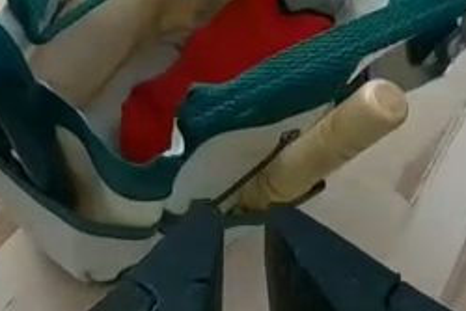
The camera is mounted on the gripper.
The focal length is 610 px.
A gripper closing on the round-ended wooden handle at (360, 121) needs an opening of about 0.017m.
